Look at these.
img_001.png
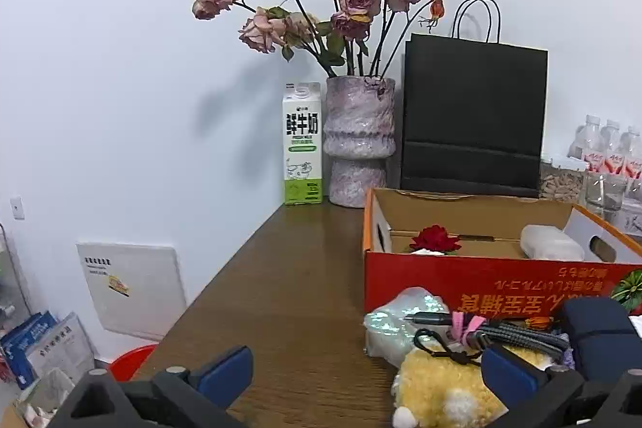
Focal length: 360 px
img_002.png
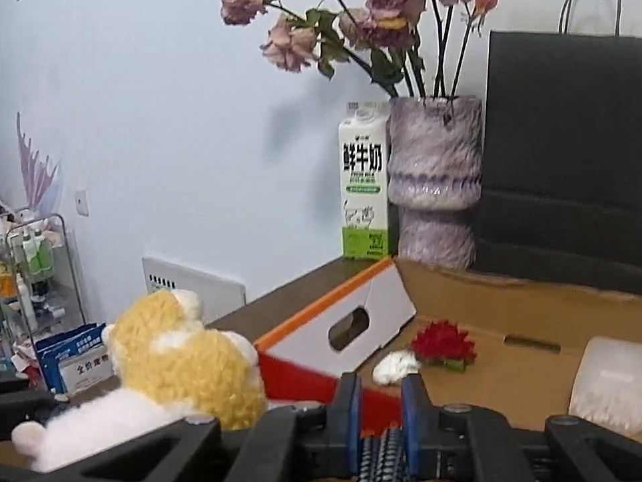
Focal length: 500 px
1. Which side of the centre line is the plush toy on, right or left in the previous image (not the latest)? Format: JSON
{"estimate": "right"}
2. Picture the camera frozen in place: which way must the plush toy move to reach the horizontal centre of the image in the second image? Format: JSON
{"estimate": "right"}
